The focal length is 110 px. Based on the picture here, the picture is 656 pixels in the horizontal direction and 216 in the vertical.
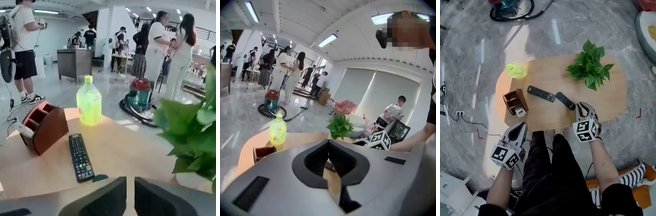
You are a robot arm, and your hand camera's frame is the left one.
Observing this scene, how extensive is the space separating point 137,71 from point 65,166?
118.56 inches

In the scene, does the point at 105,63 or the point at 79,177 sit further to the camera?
the point at 105,63

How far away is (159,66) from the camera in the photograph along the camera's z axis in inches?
66.28

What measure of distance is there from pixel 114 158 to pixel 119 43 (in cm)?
403.8

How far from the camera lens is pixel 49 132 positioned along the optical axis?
368mm

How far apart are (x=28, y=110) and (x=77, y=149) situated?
5.215 feet

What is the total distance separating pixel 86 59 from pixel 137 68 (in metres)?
1.332

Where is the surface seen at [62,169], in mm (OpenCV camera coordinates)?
(-149, 184, 307)

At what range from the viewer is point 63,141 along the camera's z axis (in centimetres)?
41.1

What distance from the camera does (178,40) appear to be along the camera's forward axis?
140.3 centimetres

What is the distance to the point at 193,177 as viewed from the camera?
204 millimetres

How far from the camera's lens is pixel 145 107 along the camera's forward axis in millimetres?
1568

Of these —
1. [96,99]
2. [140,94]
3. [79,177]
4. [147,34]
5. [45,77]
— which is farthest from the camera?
[45,77]

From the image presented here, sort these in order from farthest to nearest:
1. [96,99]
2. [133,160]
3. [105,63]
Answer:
[105,63], [96,99], [133,160]

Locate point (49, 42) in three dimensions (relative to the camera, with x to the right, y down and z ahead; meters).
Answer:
(-3.128, -3.410, 5.244)

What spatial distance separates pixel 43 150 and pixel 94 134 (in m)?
0.204

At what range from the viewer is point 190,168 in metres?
0.174

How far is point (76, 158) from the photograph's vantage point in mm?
321

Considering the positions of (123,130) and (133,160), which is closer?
(133,160)

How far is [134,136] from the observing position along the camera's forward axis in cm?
44.5

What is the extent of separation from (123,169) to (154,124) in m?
1.087

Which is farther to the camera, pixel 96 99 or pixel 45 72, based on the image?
pixel 45 72

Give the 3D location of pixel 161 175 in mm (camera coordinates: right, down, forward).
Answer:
(162, 213, 279)
